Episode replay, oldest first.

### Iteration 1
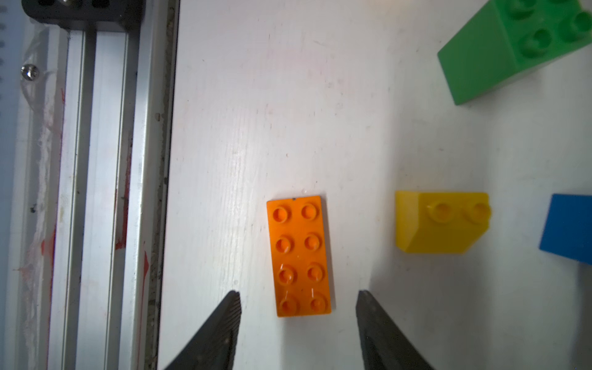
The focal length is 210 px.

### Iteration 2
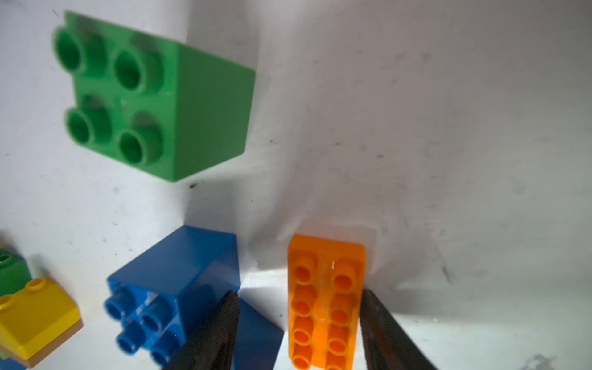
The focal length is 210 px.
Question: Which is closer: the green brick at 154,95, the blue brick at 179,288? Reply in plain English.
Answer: Checking the green brick at 154,95 against the blue brick at 179,288, the one with less depth is the green brick.


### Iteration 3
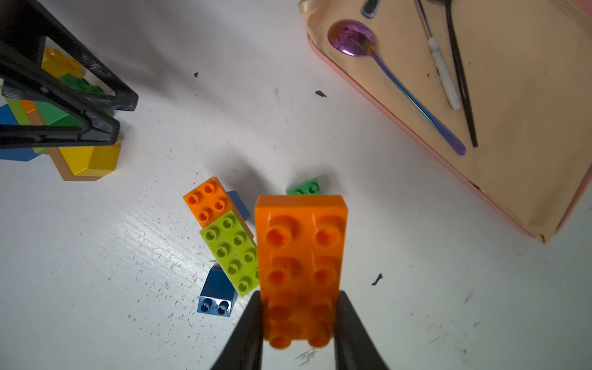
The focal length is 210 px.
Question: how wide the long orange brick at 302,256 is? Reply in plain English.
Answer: The long orange brick at 302,256 is approximately 3.1 centimetres in width.

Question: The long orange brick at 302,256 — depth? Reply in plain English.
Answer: The depth at the long orange brick at 302,256 is 7.7 centimetres.

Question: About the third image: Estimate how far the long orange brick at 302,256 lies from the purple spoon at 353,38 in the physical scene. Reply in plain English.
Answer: The purple spoon at 353,38 and the long orange brick at 302,256 are 24.0 centimetres apart.

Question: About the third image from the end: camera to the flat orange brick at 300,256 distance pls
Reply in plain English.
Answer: The flat orange brick at 300,256 is at a depth of 12.1 centimetres.

